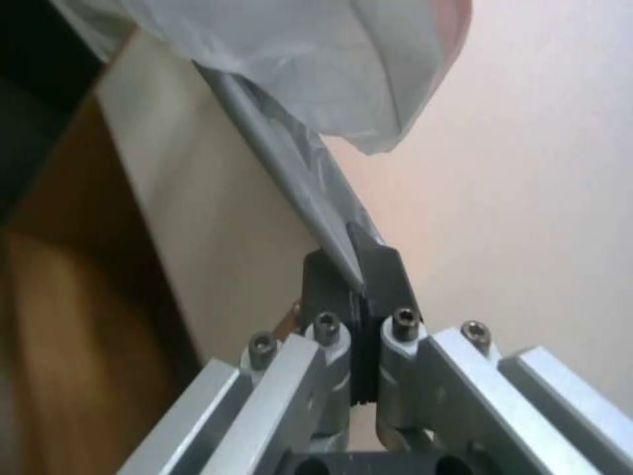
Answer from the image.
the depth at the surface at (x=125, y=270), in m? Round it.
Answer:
0.62
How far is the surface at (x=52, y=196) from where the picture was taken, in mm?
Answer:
488
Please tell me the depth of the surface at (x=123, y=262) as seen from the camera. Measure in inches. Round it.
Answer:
24
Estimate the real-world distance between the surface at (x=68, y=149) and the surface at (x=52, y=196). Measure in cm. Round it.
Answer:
7
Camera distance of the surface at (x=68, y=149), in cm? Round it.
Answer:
46
